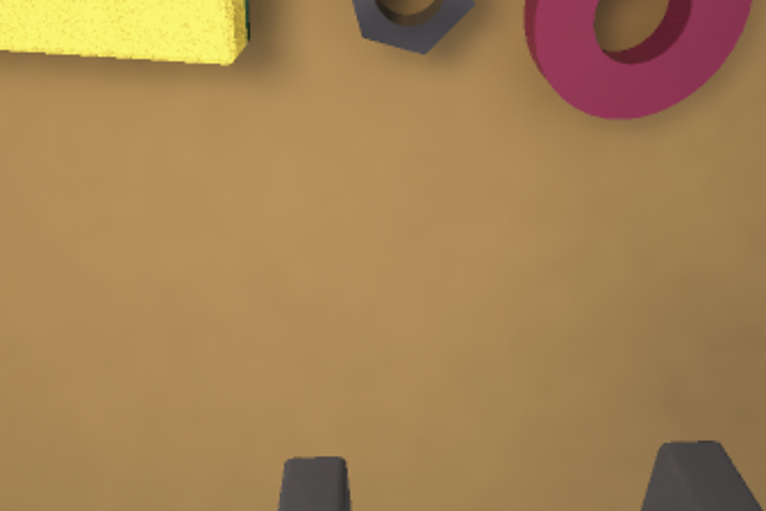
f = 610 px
### How much more forward travel do the fingers need to be level with the spot at (351, 216)?
17.1cm

### In this image, how far are the gripper's fingertips from the nut?
15.8cm

### How far apart are the fingertips and the roll of tape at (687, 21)?
17.8cm

### The spot at (398, 91), left or right of the fingertips, and how much?
Left: 1.1cm

### Quick check: fingertips to the spot at (398, 91), along the approach axis, how far?
17.0cm

